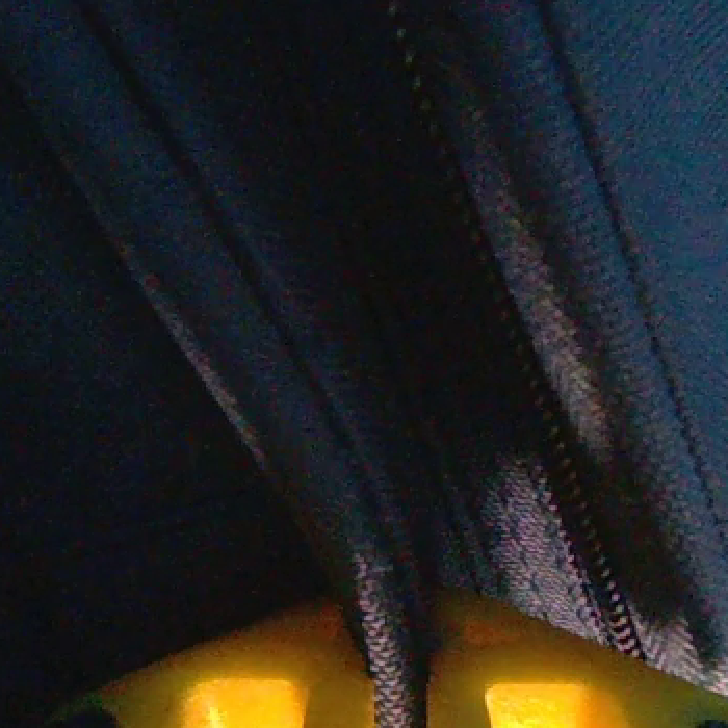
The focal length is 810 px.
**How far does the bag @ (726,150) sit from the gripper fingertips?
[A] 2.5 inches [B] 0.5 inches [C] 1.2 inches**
A

